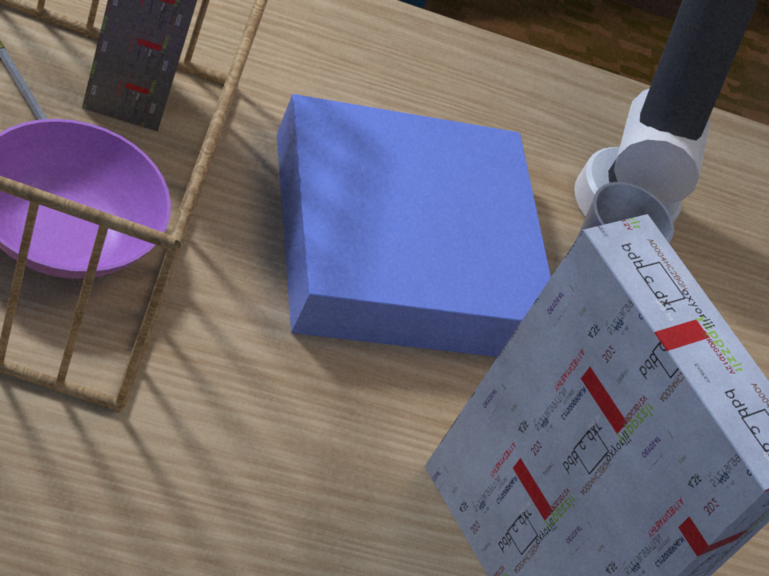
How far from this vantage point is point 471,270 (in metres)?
1.23

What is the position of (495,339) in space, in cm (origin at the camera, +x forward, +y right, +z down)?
(122.8, 9.5, 4.4)

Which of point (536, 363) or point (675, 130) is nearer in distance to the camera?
point (536, 363)

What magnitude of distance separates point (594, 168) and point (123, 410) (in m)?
0.54

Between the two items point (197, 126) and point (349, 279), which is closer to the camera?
point (349, 279)

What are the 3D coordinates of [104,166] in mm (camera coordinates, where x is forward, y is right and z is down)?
(1204, -235, -102)

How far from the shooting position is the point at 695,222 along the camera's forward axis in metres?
1.45

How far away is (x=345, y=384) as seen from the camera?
1.18 m

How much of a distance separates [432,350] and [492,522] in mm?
194

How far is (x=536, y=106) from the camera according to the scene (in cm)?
147.8

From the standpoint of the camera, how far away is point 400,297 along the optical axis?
1181 mm

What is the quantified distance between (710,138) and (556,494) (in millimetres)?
651

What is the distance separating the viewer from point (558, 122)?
58.05 inches

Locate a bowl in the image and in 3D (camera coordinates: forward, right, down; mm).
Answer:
(84, 179), at (1204, -252, -91)

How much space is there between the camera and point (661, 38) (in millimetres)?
2742

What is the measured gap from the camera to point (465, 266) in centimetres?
122.7

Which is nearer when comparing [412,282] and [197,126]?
[412,282]

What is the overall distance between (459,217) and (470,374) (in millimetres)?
140
